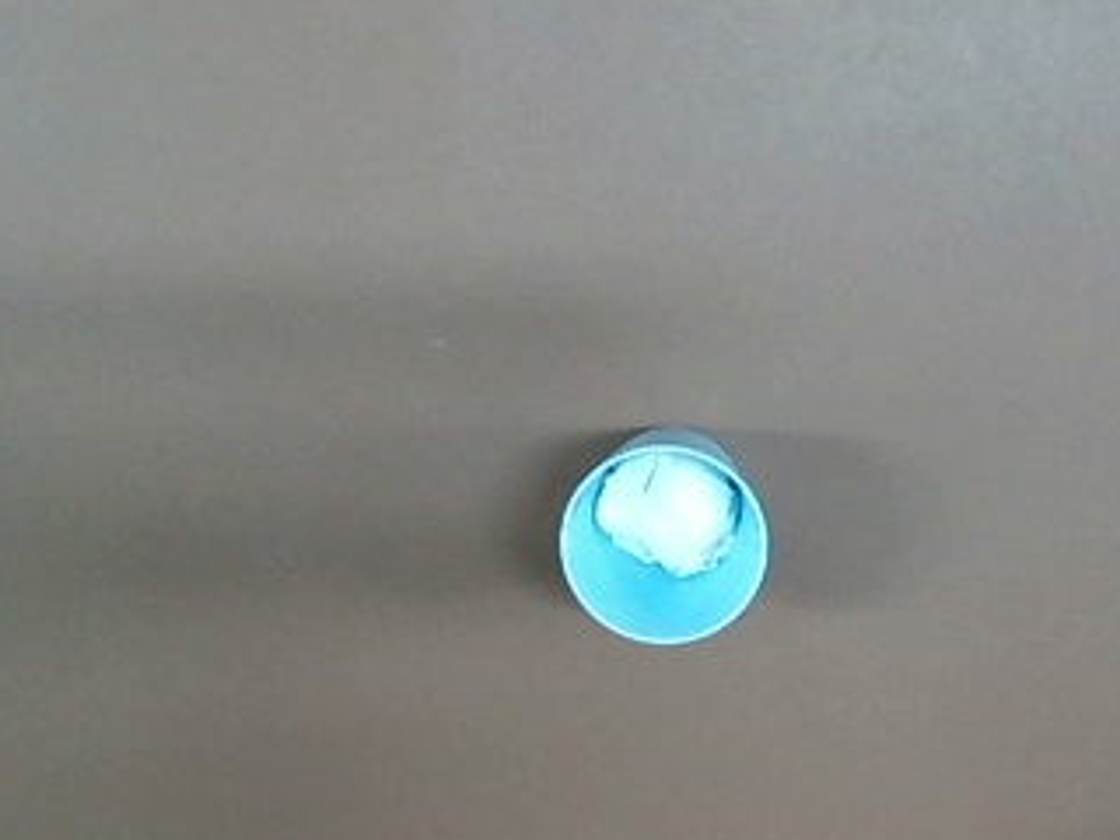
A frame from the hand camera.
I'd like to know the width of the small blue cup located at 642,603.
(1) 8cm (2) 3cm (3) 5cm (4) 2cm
(1) 8cm
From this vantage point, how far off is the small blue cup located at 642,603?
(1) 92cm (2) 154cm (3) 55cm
(3) 55cm
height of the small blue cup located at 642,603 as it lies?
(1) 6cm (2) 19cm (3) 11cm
(1) 6cm
